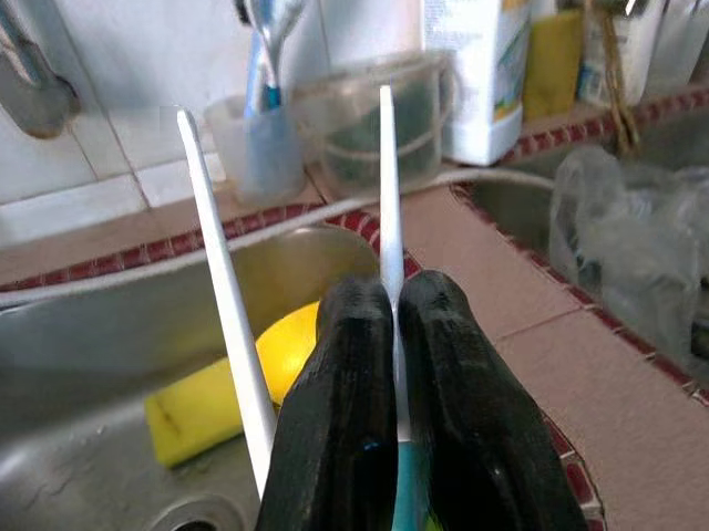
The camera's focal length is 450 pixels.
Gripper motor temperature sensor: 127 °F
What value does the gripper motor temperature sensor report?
127 °F
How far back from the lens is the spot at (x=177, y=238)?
37 cm.
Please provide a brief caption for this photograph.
Robot gripper above a kitchen sink
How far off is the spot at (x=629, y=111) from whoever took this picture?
45 cm.
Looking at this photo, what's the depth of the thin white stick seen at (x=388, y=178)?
13 cm.
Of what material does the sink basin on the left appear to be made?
Stainless steel
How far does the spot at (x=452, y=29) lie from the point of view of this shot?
34 cm.
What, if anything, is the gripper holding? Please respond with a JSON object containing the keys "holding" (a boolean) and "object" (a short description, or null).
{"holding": true, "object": "slender utensil with a pale, narrow upper part and a teal lower part"}
